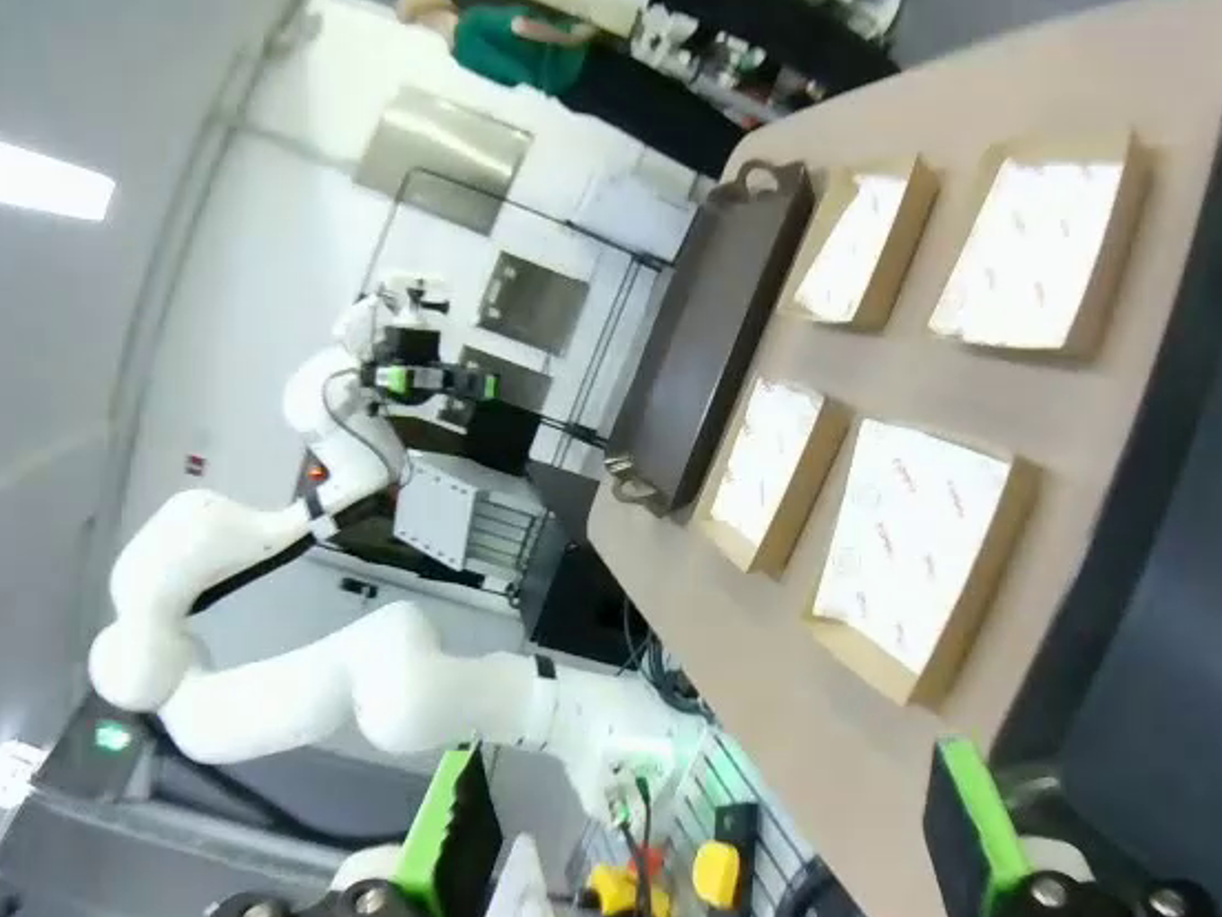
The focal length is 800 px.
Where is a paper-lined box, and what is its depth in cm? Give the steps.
Pixel: (937, 508)
Opposite edges: (878, 689), (952, 441)
Size in the image = √((952 − 878)² + (689 − 441)²) = 259 px
True size ≈ 14.7 cm
Distance = focal length × true size / size in the image = 800 × 14.7 / 259 = 45.4 cm
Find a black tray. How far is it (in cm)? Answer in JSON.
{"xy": [740, 244], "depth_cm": 87.9}
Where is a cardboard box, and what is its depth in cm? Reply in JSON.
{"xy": [868, 271], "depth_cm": 60.8}
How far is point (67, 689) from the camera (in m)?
3.344
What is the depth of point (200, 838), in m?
2.901
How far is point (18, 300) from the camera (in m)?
2.007
